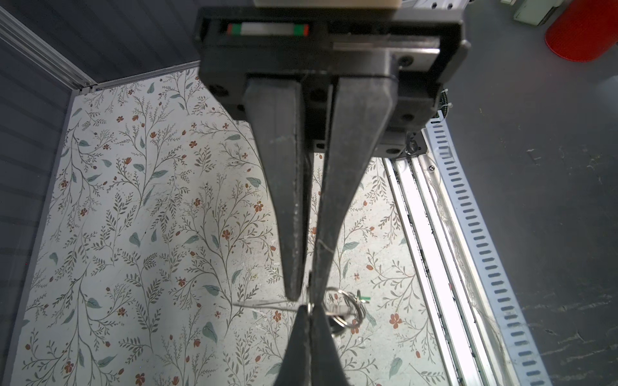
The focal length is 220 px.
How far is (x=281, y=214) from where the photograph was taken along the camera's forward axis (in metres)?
0.083

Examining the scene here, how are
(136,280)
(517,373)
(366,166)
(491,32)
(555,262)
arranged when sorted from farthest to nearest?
(491,32) → (136,280) → (555,262) → (517,373) → (366,166)

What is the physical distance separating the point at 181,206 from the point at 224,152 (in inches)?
5.18

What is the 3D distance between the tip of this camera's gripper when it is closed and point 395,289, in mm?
303

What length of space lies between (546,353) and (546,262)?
0.391 ft

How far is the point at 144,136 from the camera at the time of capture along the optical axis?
1.619 feet

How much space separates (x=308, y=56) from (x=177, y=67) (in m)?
0.660

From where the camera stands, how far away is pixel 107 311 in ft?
1.258

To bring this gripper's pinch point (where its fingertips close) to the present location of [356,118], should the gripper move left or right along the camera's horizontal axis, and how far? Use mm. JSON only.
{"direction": "right", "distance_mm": 17}

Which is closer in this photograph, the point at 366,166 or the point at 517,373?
the point at 366,166

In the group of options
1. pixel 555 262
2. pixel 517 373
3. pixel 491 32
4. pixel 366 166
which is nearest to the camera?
pixel 366 166

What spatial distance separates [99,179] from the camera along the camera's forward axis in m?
0.471

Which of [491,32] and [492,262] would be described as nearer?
[492,262]

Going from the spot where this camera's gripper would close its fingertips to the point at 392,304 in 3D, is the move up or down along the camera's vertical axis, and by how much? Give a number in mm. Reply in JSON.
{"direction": "down", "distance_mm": 113}

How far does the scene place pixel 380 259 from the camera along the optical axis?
0.363 metres

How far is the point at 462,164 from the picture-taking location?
0.397 meters

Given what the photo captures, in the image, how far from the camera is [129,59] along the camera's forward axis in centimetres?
57.5

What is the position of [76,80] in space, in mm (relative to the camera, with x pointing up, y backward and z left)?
(284, -582, 627)

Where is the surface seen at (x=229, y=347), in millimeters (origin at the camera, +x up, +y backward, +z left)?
(-232, -347, 127)

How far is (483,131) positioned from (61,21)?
3.002ft

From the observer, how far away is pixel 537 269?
334mm

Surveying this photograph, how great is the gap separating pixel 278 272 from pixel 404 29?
0.361 m

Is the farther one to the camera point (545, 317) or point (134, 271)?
point (134, 271)

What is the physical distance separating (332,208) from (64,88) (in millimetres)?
855

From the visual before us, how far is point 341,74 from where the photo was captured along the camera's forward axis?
2.86 inches

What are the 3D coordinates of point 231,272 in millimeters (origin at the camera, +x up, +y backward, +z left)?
(-131, -382, 137)

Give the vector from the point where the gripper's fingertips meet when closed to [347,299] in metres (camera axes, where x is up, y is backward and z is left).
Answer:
(-0.109, -0.255, -0.063)
